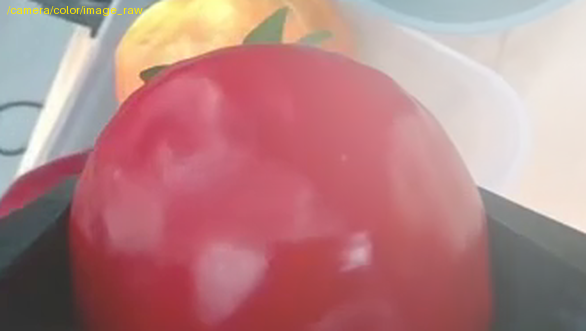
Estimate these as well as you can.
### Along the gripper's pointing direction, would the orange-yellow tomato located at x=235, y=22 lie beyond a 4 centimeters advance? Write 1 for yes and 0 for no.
1

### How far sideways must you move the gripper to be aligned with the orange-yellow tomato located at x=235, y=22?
Left: 0.4 centimeters.

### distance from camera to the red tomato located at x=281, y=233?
6.8 centimeters.

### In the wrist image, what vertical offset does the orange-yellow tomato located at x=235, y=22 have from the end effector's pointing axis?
Up: 2.3 centimeters.

